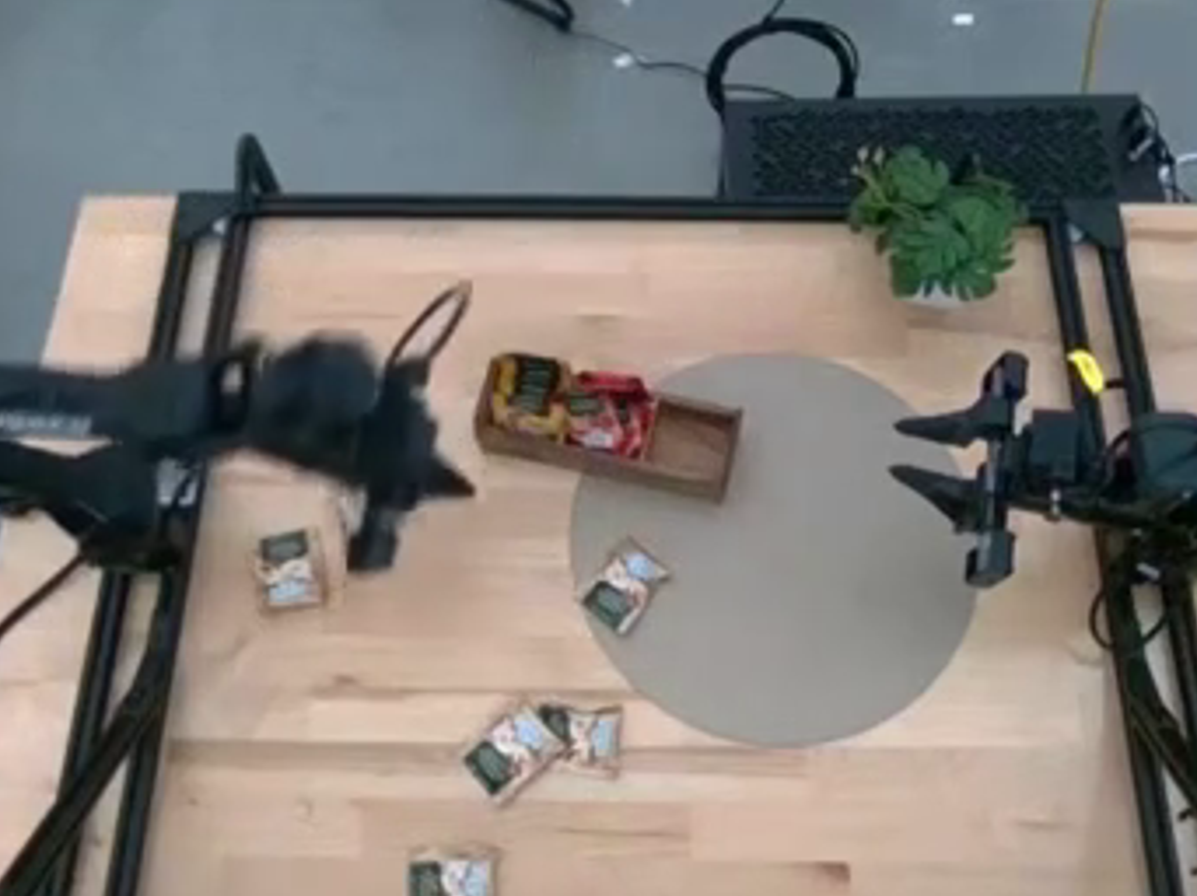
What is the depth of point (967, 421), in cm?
86.2
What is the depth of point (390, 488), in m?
0.879
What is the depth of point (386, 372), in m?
0.939
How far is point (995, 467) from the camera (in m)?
0.864
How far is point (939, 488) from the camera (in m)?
0.844
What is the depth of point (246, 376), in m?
0.805
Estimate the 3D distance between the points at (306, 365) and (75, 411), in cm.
15.3
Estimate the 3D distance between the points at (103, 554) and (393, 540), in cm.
26.8
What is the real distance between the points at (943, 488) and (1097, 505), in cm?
11.6
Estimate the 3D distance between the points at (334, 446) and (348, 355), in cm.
8.9
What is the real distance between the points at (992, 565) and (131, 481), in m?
0.681
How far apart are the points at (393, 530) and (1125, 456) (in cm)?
54.8
